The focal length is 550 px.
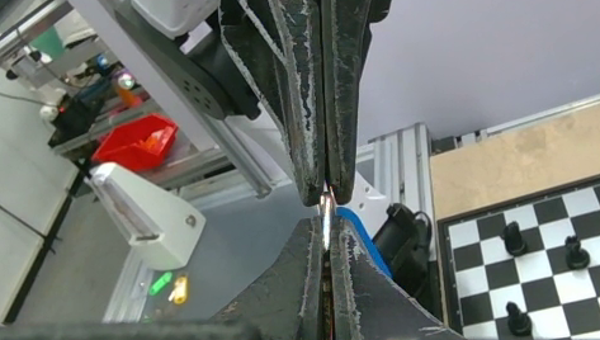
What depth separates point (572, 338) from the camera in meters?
0.532

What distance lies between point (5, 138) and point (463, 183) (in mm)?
2741

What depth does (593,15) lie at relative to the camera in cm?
72.3

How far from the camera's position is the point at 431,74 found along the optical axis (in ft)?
2.726

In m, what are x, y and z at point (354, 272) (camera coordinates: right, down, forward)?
(0.010, 0.019, 0.102)

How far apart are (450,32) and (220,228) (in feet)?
1.653

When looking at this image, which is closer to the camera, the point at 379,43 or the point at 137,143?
the point at 379,43

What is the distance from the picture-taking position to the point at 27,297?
2.693 meters

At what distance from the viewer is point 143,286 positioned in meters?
0.963

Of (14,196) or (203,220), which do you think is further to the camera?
(14,196)

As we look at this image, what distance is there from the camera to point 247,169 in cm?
97.4

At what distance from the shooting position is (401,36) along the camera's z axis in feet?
2.606

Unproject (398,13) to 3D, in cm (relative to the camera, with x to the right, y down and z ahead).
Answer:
(14.1, -22.3, 77.3)

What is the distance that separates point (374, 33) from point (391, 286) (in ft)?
2.443

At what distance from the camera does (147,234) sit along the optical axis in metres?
0.925

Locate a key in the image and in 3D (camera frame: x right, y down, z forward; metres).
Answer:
(325, 220), at (0.006, 0.012, 0.136)

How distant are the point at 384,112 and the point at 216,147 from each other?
0.468 meters
